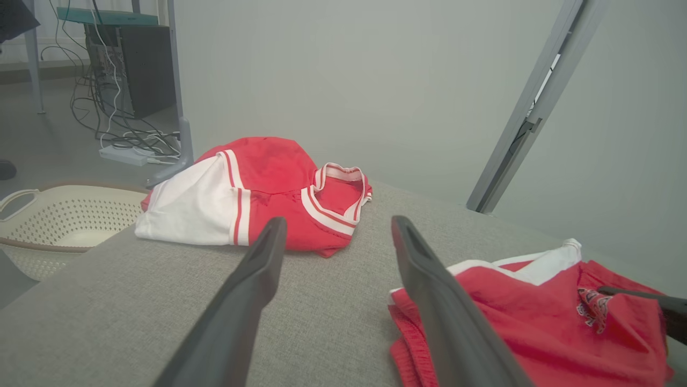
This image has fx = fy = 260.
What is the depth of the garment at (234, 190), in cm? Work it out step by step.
Actual span ≈ 23.5 cm
Edges: (160, 183), (365, 203)
Span in pixels = √((365 - 160)² + (203 - 183)²) = 206 px
Distance from the camera = focal length · actual span / span in pixels = 260 · 23.5 / 206 = 29.7 cm
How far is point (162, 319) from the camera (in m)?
0.19
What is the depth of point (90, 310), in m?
0.19
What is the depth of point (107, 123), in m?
1.25
